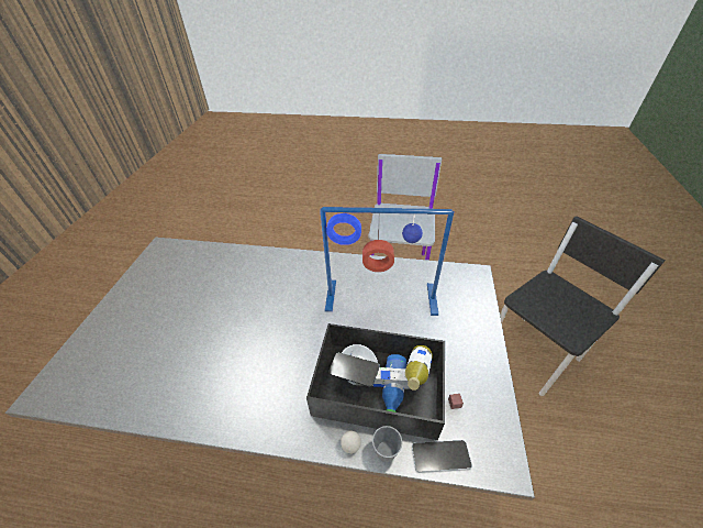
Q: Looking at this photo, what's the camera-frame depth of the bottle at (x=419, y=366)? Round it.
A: 1.0 m.
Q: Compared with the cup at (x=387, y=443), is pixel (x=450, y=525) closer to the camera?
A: no
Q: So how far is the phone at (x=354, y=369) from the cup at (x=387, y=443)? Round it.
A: I'd say 0.2 m.
